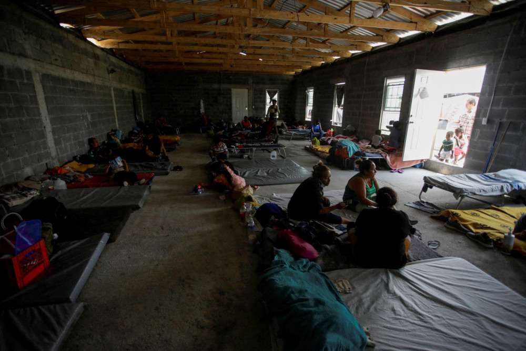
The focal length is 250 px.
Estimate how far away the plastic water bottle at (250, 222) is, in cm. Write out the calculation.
Edges: (247, 214), (252, 229)
True span ~ 21.5 cm
Span in pixels = sqrt((252 - 247)**2 + (229 - 214)**2) = 16 px
Depth = focal length * true span / span in pixels = 250 * 21.5 / 16 = 335.9 cm
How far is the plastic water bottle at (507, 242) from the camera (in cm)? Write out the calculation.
Edges: (511, 231), (506, 254)
True span ~ 26.9 cm
Span in pixels = sqrt((511 - 506)**2 + (254 - 231)**2) = 24 px
Depth = focal length * true span / span in pixels = 250 * 26.9 / 24 = 280.2 cm
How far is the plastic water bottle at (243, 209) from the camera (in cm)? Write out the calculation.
Edges: (242, 203), (242, 218)
True span ~ 23.0 cm
Span in pixels = 218 - 203 = 15 px
Depth = focal length * true span / span in pixels = 250 * 23.0 / 15 = 383.3 cm
